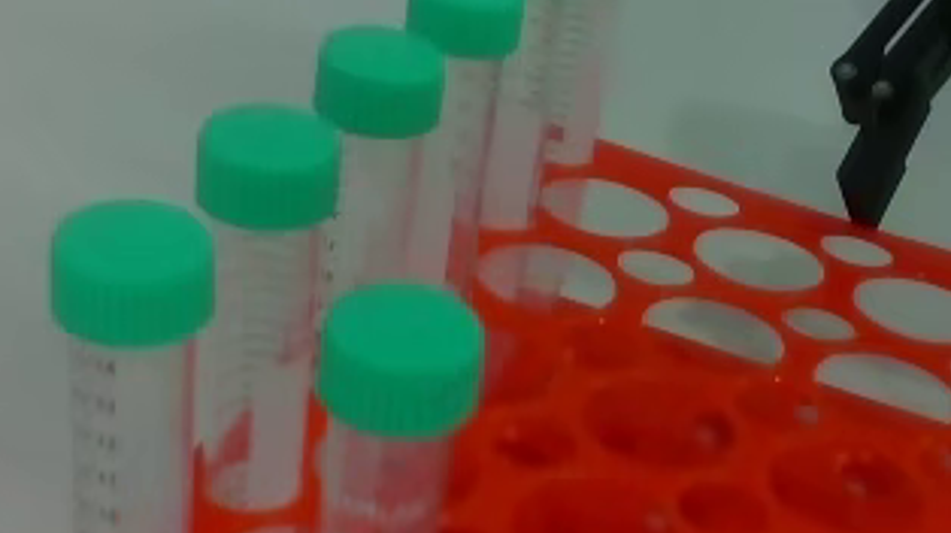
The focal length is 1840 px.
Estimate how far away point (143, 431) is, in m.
0.246
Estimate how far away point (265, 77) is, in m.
0.541
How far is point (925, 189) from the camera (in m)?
0.552
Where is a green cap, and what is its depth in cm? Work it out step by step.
Position in the image: (131, 264)
Endpoints: (53, 274), (213, 274)
Apparent size = 213 - 53 = 160 px
True size ≈ 2.0 cm
Distance = focal length · true size / apparent size = 1840 · 2.0 / 160 = 23.0 cm
